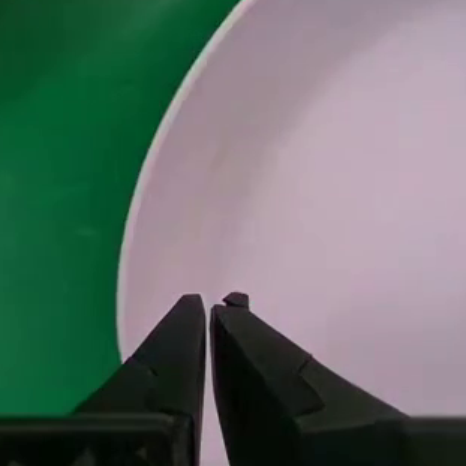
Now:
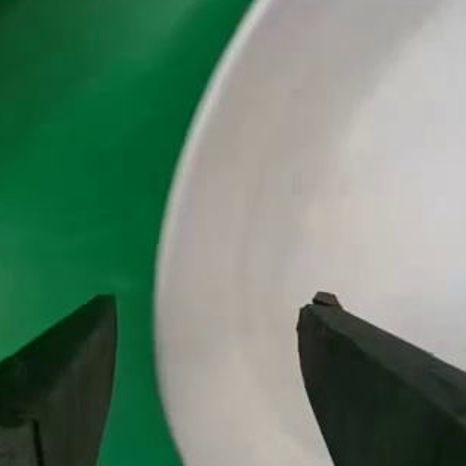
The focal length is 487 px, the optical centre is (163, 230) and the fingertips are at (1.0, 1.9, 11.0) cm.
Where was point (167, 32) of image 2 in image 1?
[150, 22]
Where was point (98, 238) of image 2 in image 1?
[75, 193]
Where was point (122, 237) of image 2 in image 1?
[96, 194]
